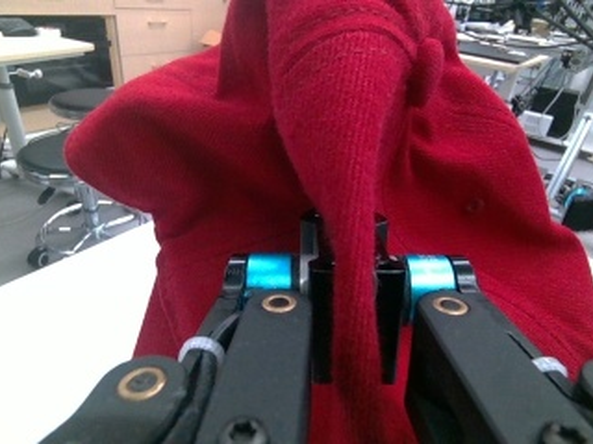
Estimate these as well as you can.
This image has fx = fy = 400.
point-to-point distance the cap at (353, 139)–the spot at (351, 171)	8 millimetres
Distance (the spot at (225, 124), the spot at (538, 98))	3616 millimetres
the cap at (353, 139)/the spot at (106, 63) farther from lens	the spot at (106, 63)
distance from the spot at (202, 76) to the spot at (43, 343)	327 millimetres
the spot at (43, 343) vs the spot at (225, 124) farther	the spot at (43, 343)
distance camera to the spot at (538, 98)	3063 millimetres
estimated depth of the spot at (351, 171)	81 millimetres
